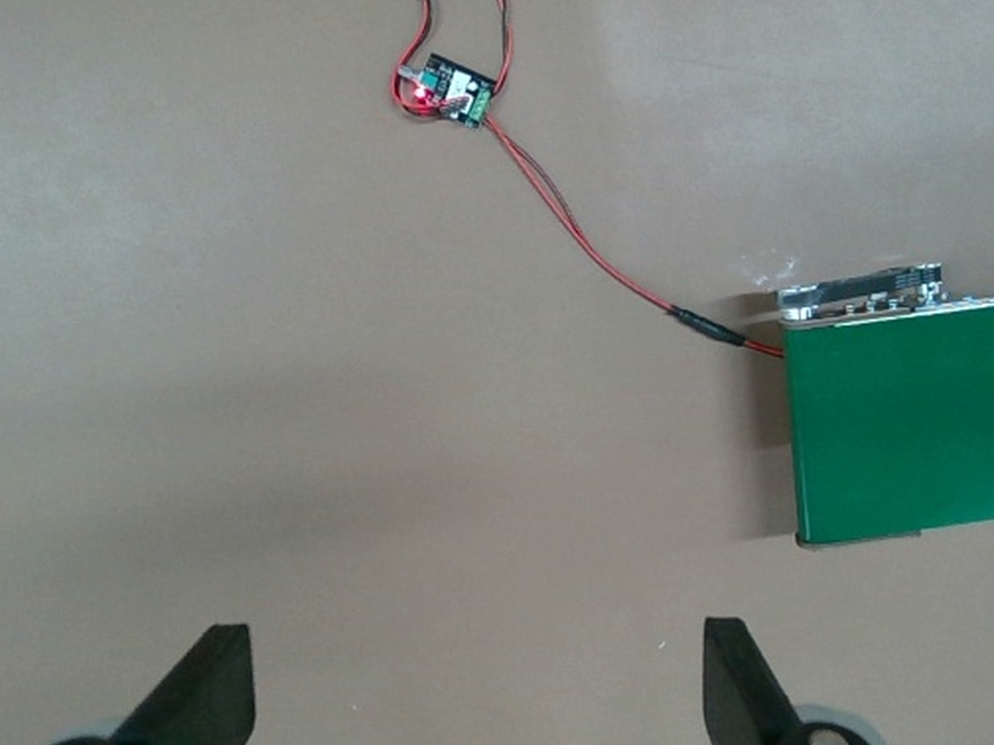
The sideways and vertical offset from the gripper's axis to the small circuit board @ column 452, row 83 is 4.4 cm to the left and 21.2 cm up.
